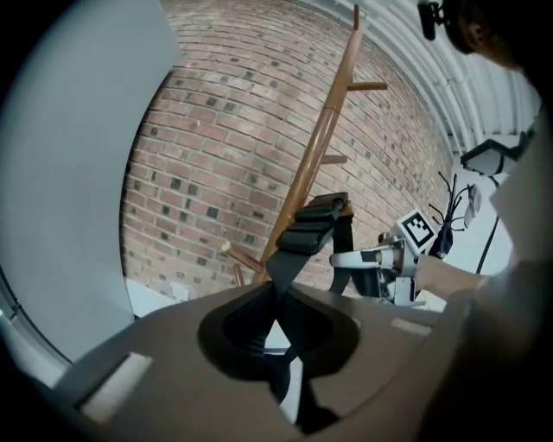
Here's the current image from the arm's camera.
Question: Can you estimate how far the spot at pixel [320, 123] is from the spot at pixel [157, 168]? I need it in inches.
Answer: 23.0 inches

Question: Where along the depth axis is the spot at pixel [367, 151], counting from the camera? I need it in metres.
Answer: 0.523 metres

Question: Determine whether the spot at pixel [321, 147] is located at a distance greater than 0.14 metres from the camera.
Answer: Yes

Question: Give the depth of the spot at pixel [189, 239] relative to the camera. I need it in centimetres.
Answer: 49.4 centimetres

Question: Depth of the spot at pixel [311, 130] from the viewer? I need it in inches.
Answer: 18.2 inches

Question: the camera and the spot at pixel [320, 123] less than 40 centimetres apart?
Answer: Yes

